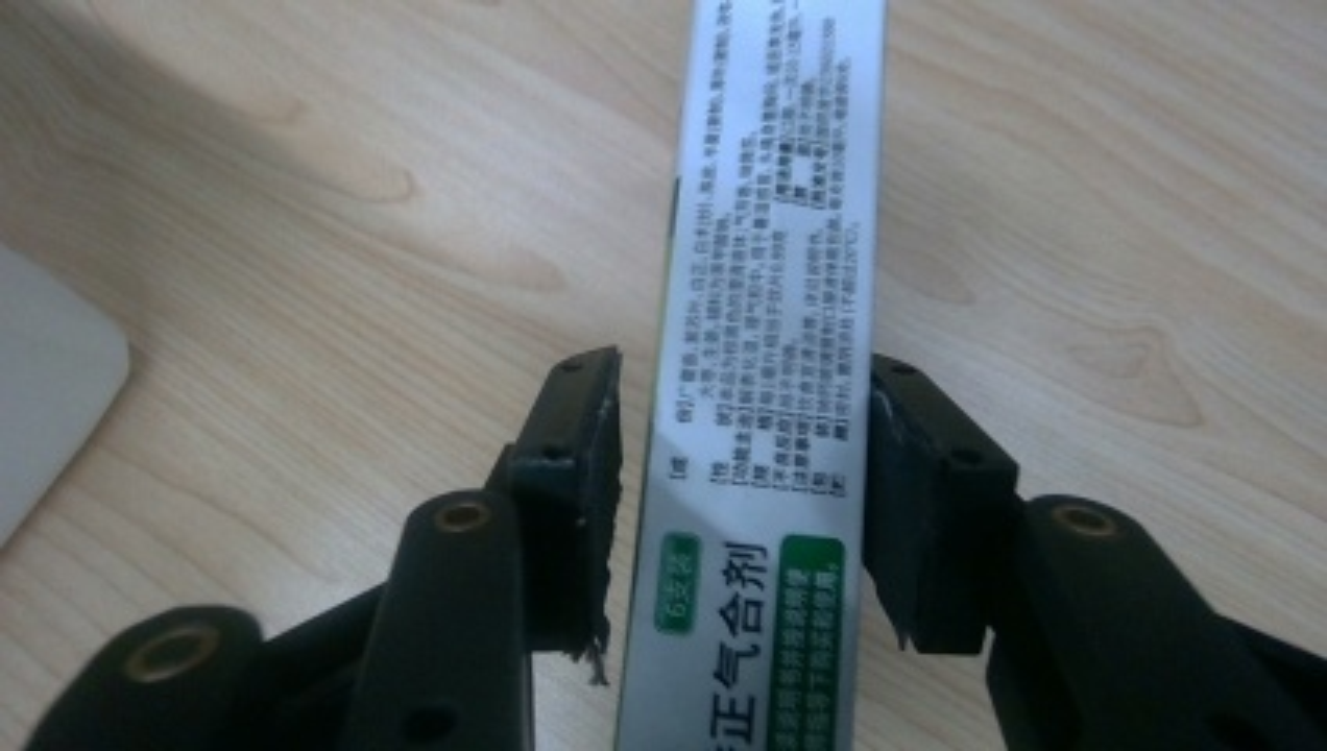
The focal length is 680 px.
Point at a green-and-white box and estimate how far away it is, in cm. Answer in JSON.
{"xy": [749, 542], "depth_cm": 7.8}
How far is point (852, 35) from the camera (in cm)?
8.9
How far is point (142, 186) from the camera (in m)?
0.189
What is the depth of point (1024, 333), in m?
0.184
